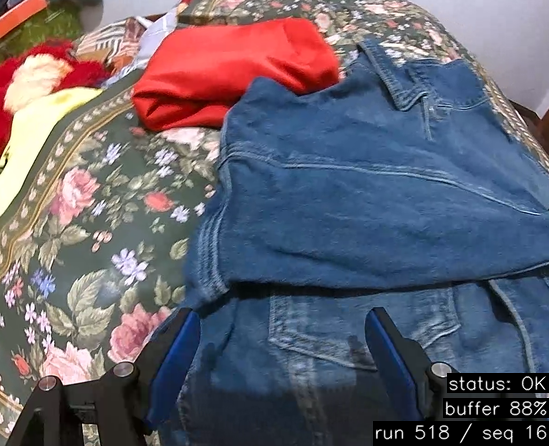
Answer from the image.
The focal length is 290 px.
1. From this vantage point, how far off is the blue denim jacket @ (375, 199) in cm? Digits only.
19.1
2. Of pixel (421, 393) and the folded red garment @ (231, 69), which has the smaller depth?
pixel (421, 393)
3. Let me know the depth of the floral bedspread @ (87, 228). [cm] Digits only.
18.7
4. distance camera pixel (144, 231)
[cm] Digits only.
19.6
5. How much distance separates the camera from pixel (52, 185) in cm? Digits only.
20.2
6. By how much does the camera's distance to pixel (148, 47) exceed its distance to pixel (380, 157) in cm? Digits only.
18.7
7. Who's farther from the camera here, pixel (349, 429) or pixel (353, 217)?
pixel (353, 217)
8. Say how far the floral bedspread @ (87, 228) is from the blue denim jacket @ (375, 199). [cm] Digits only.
21.7
